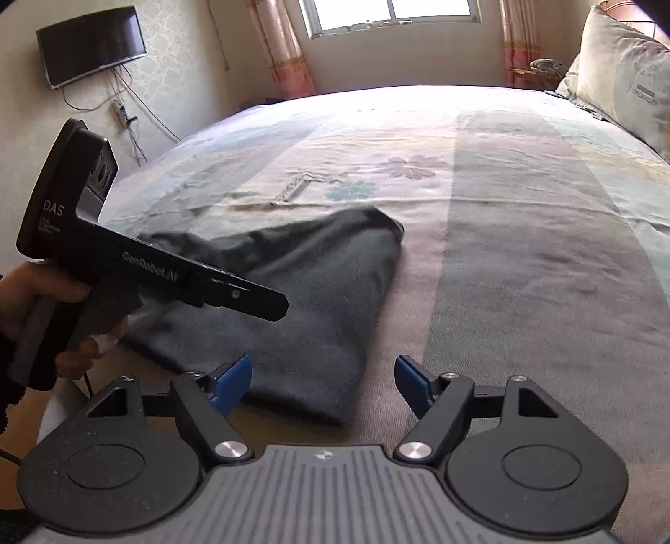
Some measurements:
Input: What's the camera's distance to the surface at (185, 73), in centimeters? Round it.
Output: 179
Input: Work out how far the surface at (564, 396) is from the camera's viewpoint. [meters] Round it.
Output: 0.14
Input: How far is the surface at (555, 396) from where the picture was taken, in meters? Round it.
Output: 0.14
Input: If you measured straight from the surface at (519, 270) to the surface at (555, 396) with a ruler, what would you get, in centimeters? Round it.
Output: 12
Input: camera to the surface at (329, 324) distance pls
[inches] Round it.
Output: 8
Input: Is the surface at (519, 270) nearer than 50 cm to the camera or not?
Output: Yes
